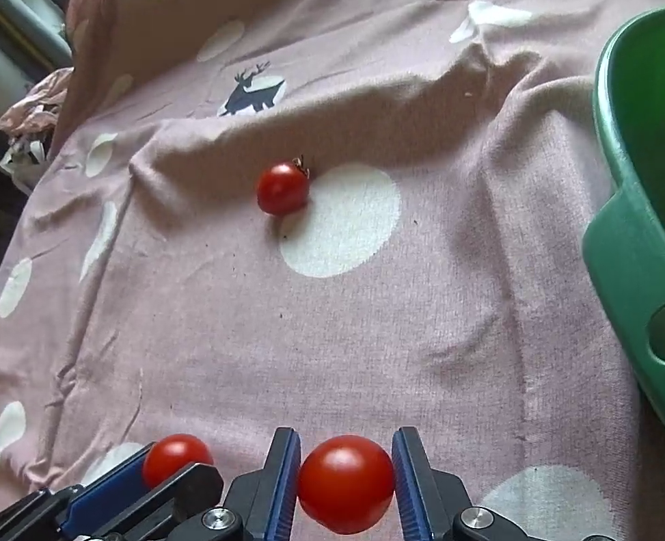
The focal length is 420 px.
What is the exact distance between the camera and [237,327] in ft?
0.691

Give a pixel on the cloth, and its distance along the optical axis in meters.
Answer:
(417, 307), 0.175 meters

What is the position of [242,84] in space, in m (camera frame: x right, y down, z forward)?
(-0.081, -0.170, 0.350)

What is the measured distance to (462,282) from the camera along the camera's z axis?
16.8 centimetres

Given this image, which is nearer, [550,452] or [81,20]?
[550,452]

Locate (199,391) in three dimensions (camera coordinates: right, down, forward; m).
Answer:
(-0.068, 0.060, 0.199)

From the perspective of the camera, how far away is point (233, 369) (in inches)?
7.80

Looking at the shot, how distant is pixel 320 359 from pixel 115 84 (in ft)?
1.889

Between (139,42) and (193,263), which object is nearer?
(193,263)

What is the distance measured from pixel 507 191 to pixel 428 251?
47mm

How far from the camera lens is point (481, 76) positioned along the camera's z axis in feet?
0.635

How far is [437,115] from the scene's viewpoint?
0.676 feet

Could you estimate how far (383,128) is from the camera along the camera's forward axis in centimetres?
22.0

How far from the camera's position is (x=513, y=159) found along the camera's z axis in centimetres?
16.2

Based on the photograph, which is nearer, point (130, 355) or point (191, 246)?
point (130, 355)

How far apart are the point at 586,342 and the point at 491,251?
56mm

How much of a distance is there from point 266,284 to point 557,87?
173mm

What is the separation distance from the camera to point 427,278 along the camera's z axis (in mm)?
180
